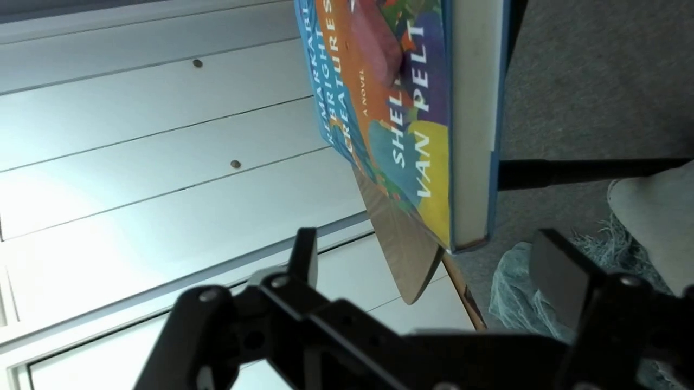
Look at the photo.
The distance between the lens and the book at (402, 109) is 22.8 centimetres.
The image puts the spot at pixel (178, 356) at a depth of 8.6 centimetres.
The spot at pixel (442, 127) is at a depth of 19.5 centimetres.
The camera depth at the spot at pixel (360, 361) is 8.0 centimetres.
The spot at pixel (268, 69) is at a depth of 260.6 centimetres.
